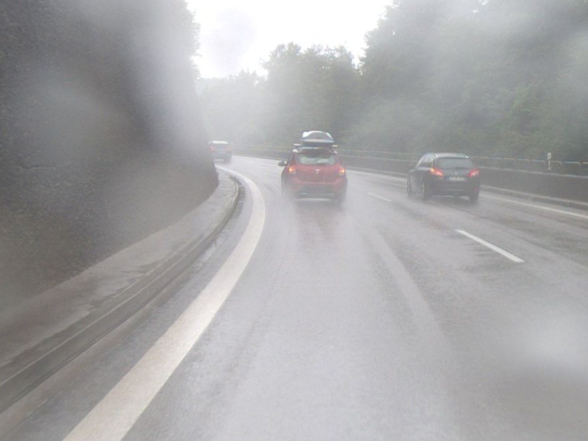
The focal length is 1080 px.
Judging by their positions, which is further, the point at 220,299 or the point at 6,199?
the point at 220,299

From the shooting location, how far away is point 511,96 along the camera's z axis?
227 feet

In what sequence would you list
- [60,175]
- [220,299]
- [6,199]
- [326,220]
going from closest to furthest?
[6,199] < [220,299] < [60,175] < [326,220]

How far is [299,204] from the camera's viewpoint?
94.1 ft

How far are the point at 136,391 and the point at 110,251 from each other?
6400 mm

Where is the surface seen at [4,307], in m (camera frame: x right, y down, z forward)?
(-2.36, 0.67, 9.23)

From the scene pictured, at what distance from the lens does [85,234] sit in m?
12.4

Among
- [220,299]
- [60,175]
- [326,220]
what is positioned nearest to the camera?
[220,299]

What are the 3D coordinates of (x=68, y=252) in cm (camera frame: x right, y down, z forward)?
(-234, 31, 1165)

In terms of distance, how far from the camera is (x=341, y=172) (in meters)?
28.8

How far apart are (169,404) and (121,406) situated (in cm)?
33

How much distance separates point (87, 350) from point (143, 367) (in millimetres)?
900

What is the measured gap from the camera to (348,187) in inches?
1134

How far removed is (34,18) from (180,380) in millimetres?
6590

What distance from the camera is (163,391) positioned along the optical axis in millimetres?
7085

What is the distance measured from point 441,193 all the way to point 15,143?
22.8 m

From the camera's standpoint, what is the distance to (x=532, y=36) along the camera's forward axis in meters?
74.1

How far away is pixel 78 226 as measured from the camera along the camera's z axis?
39.4 ft

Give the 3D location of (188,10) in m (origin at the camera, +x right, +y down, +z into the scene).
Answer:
(-3.96, -7.52, 40.78)

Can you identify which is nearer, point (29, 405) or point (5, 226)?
point (29, 405)

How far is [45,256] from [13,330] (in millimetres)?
2260

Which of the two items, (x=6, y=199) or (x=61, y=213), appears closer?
(x=6, y=199)

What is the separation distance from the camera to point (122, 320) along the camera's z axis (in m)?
9.57
